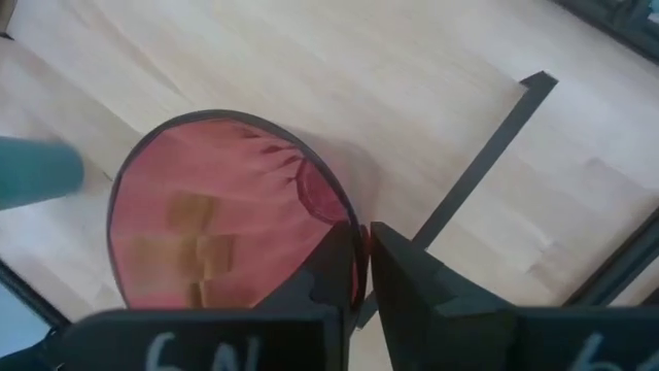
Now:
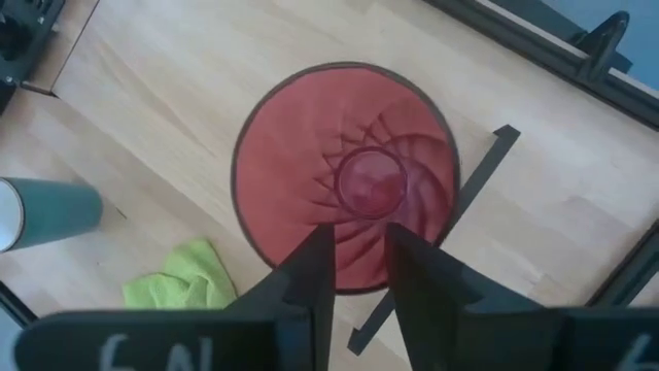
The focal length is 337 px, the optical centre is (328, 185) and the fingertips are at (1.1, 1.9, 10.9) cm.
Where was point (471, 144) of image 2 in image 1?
[494, 98]
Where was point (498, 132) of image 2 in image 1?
[529, 81]
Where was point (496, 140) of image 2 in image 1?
[525, 92]
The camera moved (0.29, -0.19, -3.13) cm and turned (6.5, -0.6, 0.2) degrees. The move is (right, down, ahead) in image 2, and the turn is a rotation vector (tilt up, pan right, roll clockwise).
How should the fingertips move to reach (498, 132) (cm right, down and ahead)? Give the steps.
In image 1: (529, 81)
Lens distortion: small
With the camera's turn undone = (529, 81) rotated by (-6.5, 0.6, -0.2) degrees = (528, 120)
Parallax in x = 528 - 498 = 30 px
Pixels from centre = 528 - 328 = 200 px
Depth = (focal length * move right - pixels from centre * move ahead) / parallax = (337 * 0.29 - 200 * (-3.13)) / 30 = (97.73 - (-626)) / 30 = 723.73 / 30 = 24.1 cm
Right of the camera = (x - centre x) * depth / focal length = (498 - 328) * 24.1 / 337 = 12.2 cm
Down from the camera = (y - centre y) * depth / focal length = (132 - 185) * 24.1 / 337 = -3.8 cm
From the fingertips = (right, down, depth) - fingertips = (12.2, -3.8, 24.1) - (1.1, 1.9, 10.9) = (11.1, -5.7, 13.2) cm
Between the fingers? no
